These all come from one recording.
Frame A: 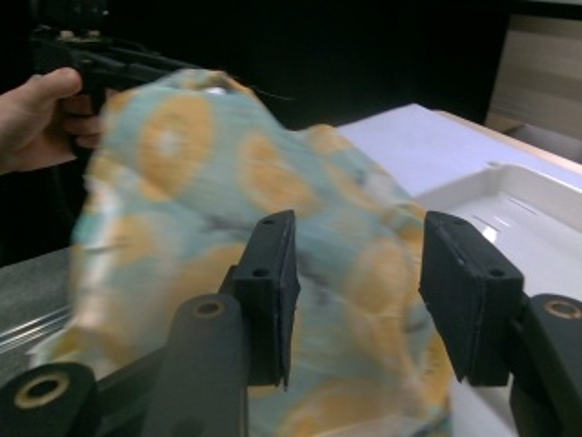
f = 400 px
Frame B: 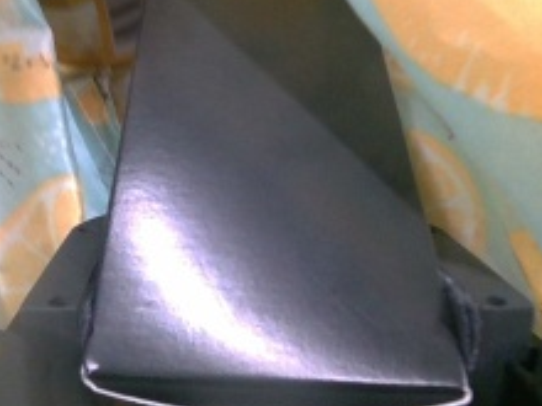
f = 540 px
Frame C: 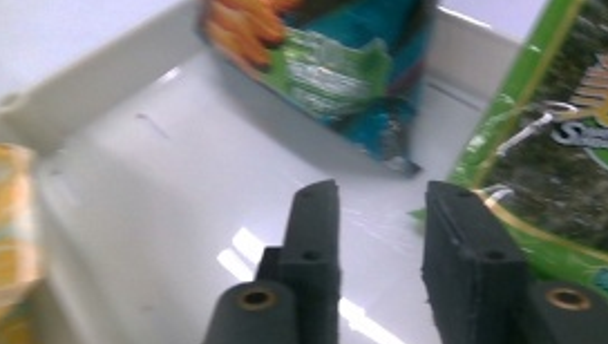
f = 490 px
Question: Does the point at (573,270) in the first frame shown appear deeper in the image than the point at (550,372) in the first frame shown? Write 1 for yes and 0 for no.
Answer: 1

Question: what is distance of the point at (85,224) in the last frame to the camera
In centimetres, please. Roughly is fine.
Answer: 24 cm

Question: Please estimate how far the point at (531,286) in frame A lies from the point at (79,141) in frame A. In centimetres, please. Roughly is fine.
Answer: 40 cm

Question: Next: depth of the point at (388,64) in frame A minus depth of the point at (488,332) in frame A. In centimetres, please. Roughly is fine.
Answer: 139 cm

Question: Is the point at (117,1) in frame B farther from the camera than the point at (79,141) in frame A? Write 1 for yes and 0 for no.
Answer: 0

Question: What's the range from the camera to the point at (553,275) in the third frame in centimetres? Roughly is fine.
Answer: 15 cm

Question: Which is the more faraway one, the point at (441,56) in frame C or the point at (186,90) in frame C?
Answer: The point at (186,90) in frame C

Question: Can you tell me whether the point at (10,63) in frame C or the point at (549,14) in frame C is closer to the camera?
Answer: The point at (549,14) in frame C

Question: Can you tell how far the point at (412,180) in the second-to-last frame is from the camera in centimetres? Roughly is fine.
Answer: 9 cm

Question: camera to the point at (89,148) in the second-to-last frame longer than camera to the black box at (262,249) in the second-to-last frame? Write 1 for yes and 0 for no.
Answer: 1

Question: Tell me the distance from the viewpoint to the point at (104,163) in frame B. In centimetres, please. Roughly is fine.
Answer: 16 cm

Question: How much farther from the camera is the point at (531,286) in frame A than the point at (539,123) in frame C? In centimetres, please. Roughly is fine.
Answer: 13 cm

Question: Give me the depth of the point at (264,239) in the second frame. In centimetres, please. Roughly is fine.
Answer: 8 cm

